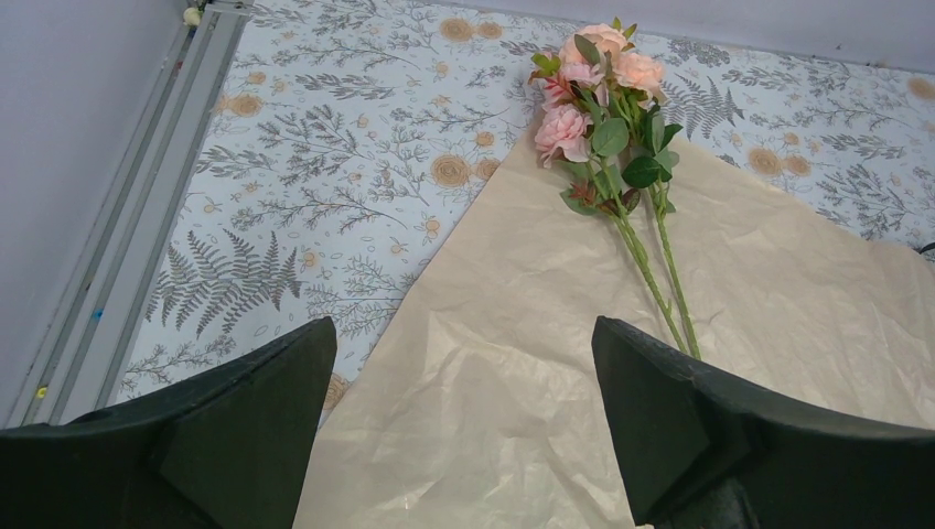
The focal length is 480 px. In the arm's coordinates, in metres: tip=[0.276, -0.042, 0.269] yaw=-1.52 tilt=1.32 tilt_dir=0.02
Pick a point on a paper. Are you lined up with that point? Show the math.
Paper: pixel (462, 443)
Where the gripper would land, going straight down: (429, 427)
Error right in the picture ≈ 0.026 m
Error up in the picture ≈ -0.012 m
Picture right, in the arm's axes = (cos(yaw), sin(yaw)) = (cos(-1.52), sin(-1.52)) = (0.051, -0.999)
Picture up, in the arm's axes = (-sin(yaw), cos(yaw)) = (0.999, 0.051)
Move = error right × picture right + error up × picture up = 0.026 × (0.051, -0.999) + (-0.012) × (0.999, 0.051) = (-0.011, -0.027) m
Goal = tip + move = (0.276, -0.042) + (-0.011, -0.027) = (0.265, -0.069) m
Length of the move = √((-0.011)² + (-0.027)²) = 0.029 m
Lined up (within 0.02 m)? 0.029 ≥ 0.02, so no
